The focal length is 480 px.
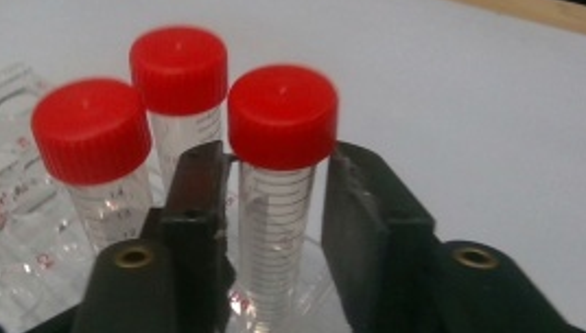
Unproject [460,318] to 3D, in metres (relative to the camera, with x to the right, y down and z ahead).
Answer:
(0.020, 0.019, 0.063)

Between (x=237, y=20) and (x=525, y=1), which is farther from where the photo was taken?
(x=525, y=1)

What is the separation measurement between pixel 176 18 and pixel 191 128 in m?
0.306

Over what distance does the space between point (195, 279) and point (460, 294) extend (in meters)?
0.038

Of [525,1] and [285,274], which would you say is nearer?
[285,274]

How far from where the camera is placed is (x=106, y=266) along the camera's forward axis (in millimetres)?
65

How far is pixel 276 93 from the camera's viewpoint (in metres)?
0.075

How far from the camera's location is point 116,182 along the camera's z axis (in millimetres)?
73

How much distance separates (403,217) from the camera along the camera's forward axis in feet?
0.242

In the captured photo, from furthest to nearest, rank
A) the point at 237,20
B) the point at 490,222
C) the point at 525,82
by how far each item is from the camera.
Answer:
the point at 237,20 → the point at 525,82 → the point at 490,222

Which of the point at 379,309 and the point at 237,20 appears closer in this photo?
the point at 379,309

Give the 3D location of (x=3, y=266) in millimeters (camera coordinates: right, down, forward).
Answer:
(-86, 30, 131)

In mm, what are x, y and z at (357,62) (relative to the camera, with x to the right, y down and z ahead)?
(42, -70, 328)

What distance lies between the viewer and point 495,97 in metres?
0.308

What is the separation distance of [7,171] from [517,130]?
0.861 feet

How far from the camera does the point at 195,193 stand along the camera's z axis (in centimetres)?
7.6

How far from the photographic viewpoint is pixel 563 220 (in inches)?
9.52

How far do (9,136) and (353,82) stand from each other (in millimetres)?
211

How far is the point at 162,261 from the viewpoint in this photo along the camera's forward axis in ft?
0.219

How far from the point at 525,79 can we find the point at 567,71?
1.25 inches

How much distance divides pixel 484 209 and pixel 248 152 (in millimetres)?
195

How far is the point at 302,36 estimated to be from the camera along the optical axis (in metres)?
0.349

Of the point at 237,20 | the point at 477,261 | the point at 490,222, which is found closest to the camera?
the point at 477,261
